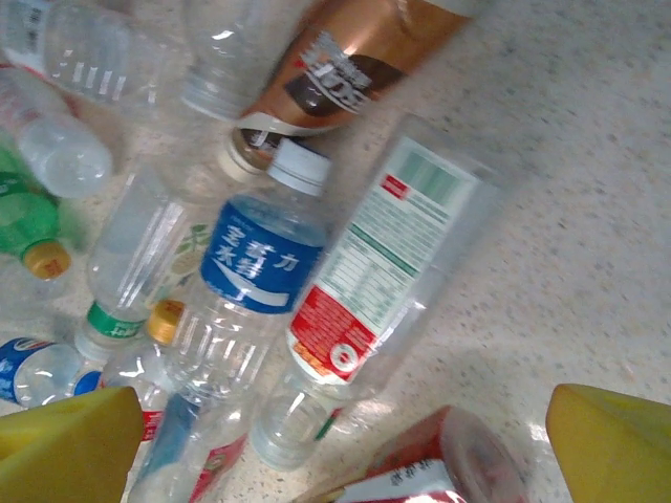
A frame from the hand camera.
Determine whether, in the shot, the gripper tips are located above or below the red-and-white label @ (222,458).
above
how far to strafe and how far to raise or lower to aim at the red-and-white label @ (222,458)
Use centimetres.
left 7.5 centimeters, down 16.0 centimeters
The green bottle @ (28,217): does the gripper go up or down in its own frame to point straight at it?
down
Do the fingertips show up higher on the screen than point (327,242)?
no
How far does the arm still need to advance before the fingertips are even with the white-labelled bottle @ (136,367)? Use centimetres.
14.7 centimeters
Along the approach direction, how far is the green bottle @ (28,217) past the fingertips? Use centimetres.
25.0 centimeters
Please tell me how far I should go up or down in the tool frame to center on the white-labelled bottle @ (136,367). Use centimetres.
down 11.9 centimeters
